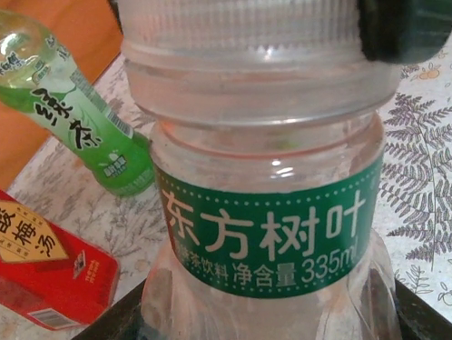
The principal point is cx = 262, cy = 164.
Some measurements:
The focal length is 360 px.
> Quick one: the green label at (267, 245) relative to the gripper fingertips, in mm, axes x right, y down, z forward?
-1, -19, -34
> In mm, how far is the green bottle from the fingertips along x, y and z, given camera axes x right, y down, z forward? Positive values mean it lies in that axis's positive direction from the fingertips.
-180, -108, 163
